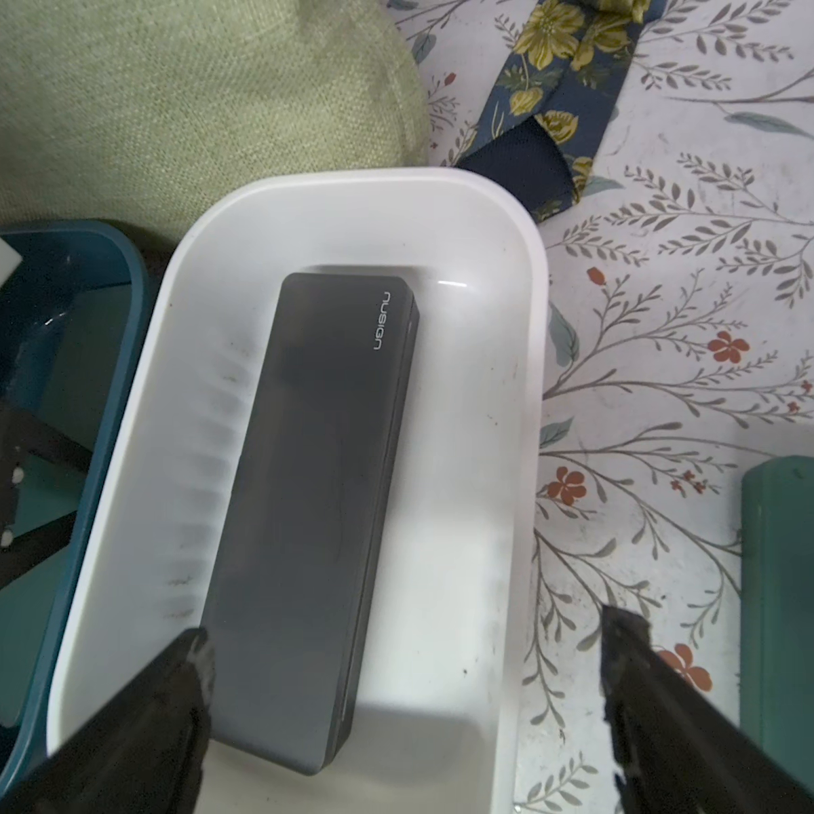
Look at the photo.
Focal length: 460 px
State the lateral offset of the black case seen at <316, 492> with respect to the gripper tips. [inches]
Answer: Probably 1.6in left.
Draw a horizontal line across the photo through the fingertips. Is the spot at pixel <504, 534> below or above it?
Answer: In the photo, the spot at pixel <504, 534> is above the fingertips.
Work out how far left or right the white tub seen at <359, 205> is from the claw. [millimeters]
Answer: 22mm left or so.
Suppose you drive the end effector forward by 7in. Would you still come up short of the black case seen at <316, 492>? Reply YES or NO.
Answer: NO
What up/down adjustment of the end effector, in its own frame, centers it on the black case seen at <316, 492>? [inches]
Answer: Move 1.4in down.
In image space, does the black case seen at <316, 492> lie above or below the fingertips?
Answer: In the camera image, the black case seen at <316, 492> is above the fingertips.
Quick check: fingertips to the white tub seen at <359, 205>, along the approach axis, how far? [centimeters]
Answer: I'd say 15.2cm.
